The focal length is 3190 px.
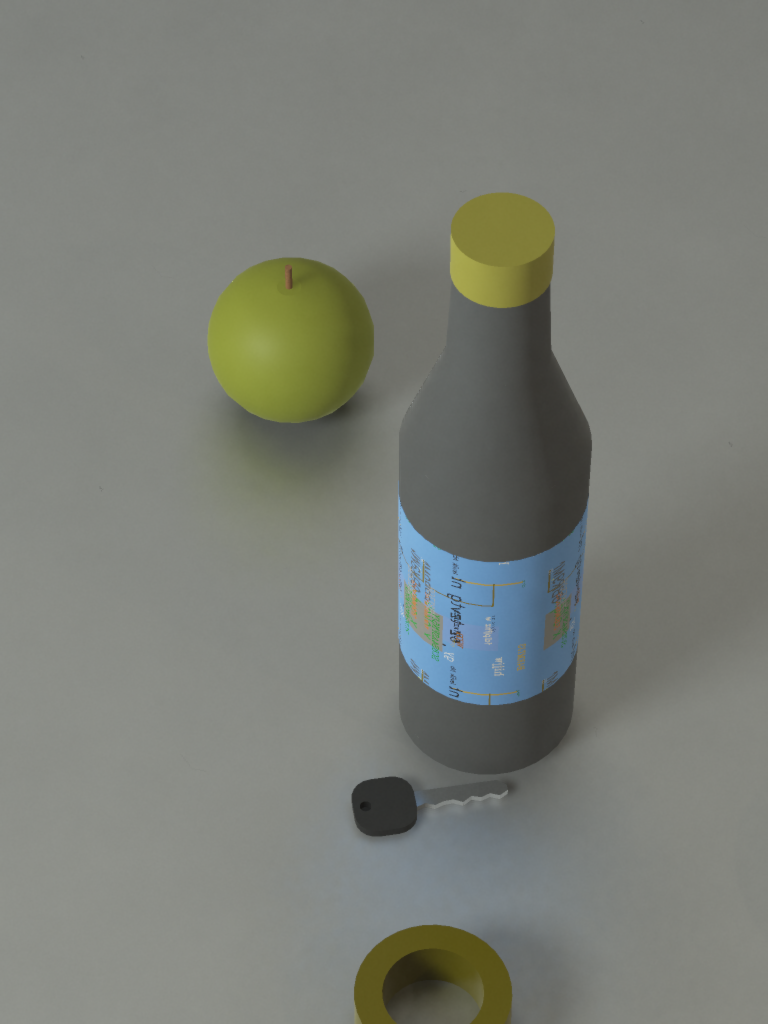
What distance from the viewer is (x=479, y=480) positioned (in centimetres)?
96.4

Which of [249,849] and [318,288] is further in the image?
[318,288]

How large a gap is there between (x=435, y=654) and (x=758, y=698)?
0.424ft

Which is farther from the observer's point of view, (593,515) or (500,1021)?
(593,515)

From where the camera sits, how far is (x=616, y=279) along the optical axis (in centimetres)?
122.2

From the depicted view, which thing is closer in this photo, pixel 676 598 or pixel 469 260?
pixel 469 260

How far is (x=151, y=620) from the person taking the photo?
3.669ft

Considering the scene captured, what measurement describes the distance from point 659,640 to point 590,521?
5.8 cm

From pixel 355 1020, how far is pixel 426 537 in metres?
0.155

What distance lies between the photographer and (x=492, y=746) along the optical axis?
1.063 meters

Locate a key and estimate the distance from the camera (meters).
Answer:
(405,802), 1.065 meters

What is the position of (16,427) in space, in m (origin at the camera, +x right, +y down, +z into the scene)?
(-0.135, -0.031, 1.175)

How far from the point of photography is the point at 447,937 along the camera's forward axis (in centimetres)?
101.3

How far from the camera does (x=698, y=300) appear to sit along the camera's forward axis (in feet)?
3.986

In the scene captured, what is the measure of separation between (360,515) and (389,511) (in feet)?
0.035

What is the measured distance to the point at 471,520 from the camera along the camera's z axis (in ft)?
3.193

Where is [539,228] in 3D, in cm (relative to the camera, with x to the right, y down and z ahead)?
(4.5, -8.2, 91.7)

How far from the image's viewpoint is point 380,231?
1.239 m
